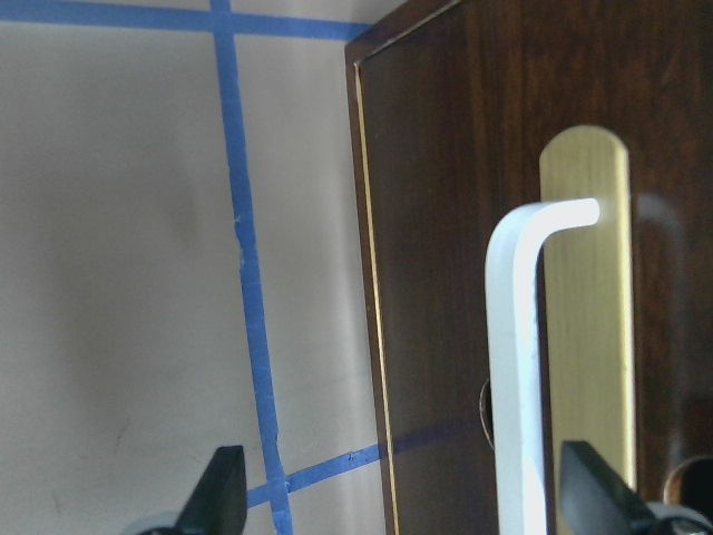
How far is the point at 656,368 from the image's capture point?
139mm

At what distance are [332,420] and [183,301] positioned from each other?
108mm

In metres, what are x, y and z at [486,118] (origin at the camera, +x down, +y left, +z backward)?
(-0.055, -0.046, -0.188)

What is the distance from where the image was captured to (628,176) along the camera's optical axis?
14.1 cm

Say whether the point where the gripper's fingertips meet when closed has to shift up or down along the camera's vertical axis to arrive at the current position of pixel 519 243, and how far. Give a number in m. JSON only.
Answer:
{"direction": "up", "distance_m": 0.064}

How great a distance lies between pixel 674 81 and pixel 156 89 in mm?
209

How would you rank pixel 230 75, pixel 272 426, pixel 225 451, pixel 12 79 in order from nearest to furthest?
pixel 225 451
pixel 12 79
pixel 230 75
pixel 272 426

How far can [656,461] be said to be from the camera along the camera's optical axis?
14.1 cm

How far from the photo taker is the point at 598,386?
0.490 ft

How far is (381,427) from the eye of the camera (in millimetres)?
299

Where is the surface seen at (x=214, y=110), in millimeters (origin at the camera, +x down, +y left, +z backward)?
(-78, 71, -252)

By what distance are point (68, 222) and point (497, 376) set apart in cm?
19.3

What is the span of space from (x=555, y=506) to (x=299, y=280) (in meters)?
0.163

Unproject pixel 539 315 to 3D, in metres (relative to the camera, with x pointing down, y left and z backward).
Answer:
(0.015, -0.057, -0.162)

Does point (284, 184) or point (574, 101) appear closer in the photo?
point (574, 101)

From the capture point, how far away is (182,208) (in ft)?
0.817

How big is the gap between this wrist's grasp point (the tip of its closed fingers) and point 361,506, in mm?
167

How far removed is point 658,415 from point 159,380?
0.209 metres

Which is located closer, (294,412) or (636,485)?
(636,485)

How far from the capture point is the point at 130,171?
9.36 inches

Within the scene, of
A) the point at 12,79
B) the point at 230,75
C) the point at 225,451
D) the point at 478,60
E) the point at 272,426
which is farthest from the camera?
the point at 272,426

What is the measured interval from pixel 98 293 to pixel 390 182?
0.478 ft

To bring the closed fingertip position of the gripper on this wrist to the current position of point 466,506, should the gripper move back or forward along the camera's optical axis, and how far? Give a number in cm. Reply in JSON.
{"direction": "forward", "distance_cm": 7.6}

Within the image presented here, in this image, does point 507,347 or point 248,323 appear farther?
point 248,323

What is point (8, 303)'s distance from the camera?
0.722 ft

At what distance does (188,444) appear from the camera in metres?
0.258

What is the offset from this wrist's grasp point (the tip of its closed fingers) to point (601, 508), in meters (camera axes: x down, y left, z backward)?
(-0.002, -0.044, 0.040)
